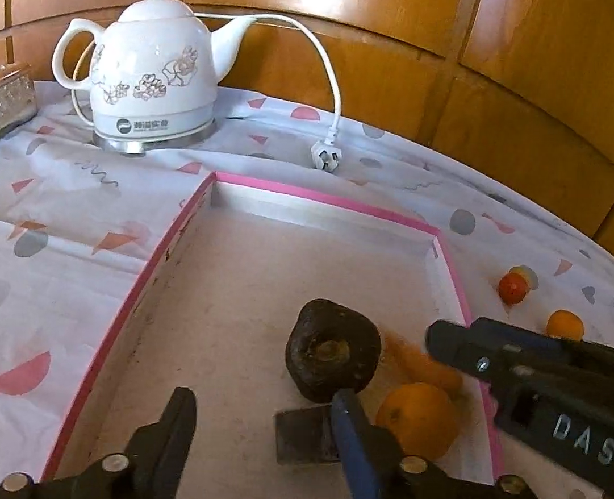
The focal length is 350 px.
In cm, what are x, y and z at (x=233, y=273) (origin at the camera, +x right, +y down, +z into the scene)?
(-4.6, 1.5, 21.4)

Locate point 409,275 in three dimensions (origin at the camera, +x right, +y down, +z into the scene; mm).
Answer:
(78, 18, 256)

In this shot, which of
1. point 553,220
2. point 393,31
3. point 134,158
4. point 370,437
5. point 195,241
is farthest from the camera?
point 553,220

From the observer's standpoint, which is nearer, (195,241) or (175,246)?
(175,246)

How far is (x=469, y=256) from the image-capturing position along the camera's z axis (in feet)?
1.04

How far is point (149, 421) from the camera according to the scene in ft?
0.42

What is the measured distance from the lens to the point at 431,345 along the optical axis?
0.487 ft

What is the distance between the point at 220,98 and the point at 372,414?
42.7 centimetres

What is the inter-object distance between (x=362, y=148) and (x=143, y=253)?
322 millimetres

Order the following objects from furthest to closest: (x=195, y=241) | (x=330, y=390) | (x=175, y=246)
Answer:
(x=195, y=241) → (x=175, y=246) → (x=330, y=390)

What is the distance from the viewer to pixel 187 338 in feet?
0.55

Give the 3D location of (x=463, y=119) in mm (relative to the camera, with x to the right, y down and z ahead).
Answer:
(224, -189, 437)

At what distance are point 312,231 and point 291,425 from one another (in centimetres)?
16.3

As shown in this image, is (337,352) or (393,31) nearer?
(337,352)

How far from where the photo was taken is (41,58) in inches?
16.87

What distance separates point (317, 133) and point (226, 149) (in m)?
0.13

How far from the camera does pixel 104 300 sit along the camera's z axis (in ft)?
0.58

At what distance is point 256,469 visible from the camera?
0.413 ft

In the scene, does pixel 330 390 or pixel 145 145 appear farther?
pixel 145 145

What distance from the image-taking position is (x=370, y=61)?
0.42 metres

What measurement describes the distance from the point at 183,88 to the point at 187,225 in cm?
18.4

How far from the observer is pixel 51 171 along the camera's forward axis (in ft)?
0.89

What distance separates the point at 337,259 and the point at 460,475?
0.538 ft
